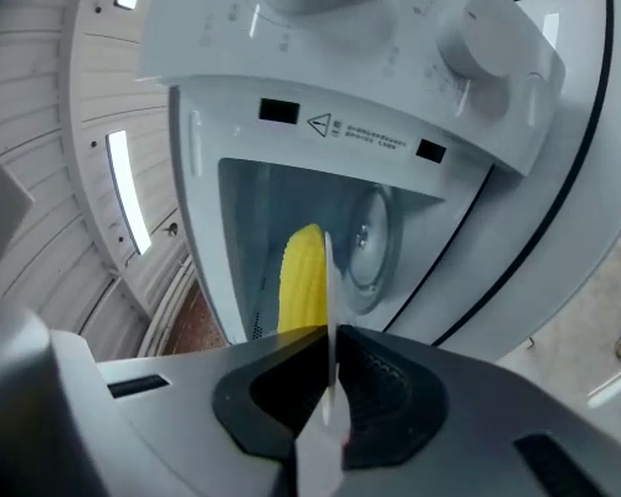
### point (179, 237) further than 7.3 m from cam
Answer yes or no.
no

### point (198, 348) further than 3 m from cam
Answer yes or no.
no

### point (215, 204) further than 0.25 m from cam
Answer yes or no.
no

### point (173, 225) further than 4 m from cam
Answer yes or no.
no

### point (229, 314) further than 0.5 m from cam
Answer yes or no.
no

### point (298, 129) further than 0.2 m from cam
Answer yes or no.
no

